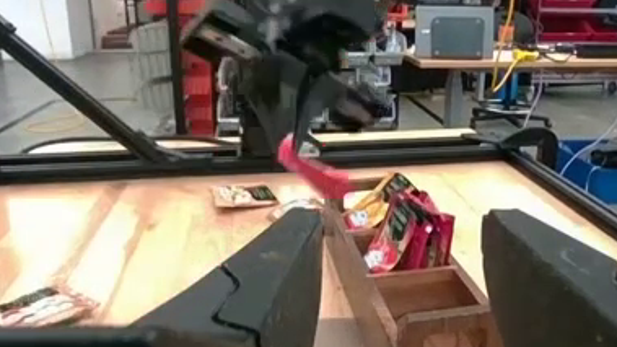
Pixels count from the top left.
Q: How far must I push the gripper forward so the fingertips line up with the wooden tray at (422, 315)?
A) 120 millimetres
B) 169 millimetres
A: B
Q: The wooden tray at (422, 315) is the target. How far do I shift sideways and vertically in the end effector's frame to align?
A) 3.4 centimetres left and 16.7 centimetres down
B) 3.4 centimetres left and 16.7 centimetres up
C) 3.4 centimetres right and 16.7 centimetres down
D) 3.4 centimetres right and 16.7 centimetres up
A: C
